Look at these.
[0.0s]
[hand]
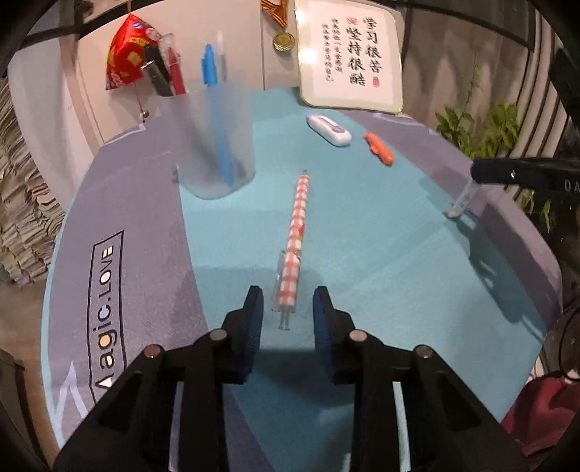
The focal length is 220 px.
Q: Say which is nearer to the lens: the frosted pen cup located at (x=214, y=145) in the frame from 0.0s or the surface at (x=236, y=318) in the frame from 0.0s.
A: the surface at (x=236, y=318) in the frame from 0.0s
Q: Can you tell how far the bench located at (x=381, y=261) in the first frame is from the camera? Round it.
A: 14 centimetres
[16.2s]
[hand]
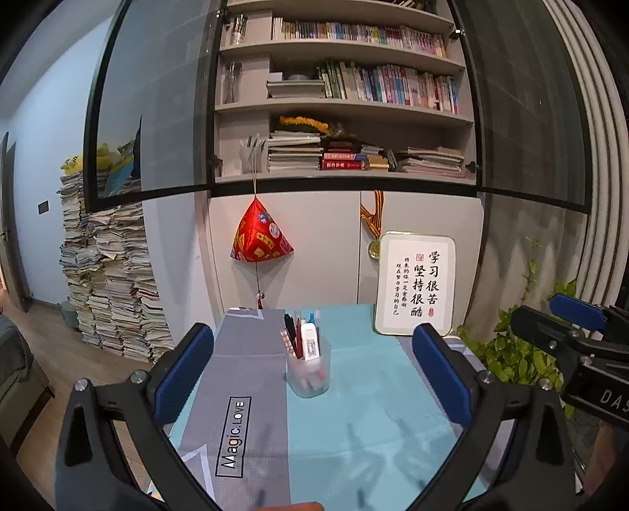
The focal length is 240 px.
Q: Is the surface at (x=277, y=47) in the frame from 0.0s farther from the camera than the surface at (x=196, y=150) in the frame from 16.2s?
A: nope
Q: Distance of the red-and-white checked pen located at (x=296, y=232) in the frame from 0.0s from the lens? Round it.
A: 16 centimetres
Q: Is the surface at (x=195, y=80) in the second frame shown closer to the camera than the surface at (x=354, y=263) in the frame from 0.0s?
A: nope
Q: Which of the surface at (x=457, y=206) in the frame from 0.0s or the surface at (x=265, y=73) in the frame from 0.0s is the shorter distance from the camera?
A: the surface at (x=457, y=206) in the frame from 0.0s
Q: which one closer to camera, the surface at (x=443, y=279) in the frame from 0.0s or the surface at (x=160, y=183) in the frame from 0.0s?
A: the surface at (x=443, y=279) in the frame from 0.0s
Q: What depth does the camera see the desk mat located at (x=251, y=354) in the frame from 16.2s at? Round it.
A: 47 centimetres
